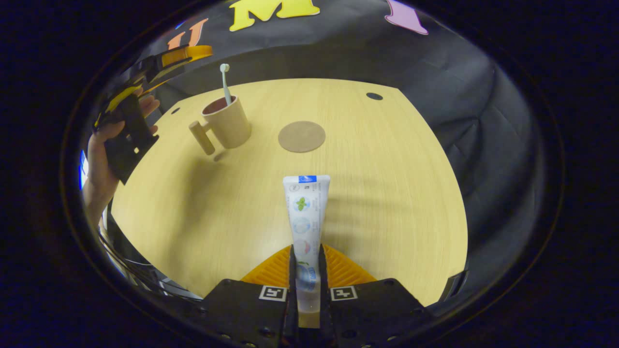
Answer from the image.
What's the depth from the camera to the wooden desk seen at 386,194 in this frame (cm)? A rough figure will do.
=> 23 cm
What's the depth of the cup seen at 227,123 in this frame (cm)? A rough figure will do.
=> 24 cm
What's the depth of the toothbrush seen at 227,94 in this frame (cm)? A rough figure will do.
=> 23 cm
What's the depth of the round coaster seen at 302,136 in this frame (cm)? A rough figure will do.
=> 30 cm
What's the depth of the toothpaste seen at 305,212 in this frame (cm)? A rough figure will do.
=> 12 cm
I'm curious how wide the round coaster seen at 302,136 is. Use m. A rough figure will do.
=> 0.10 m
